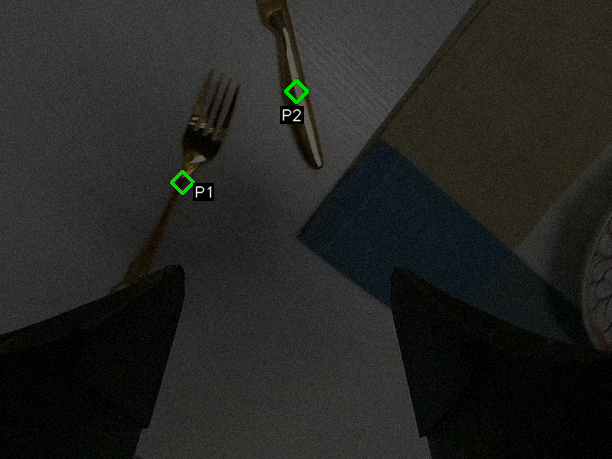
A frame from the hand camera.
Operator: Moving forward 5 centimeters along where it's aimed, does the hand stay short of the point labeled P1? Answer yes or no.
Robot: Yes.
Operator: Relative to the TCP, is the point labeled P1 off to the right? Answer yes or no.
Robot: No.
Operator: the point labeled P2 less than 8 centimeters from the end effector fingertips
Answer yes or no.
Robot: No.
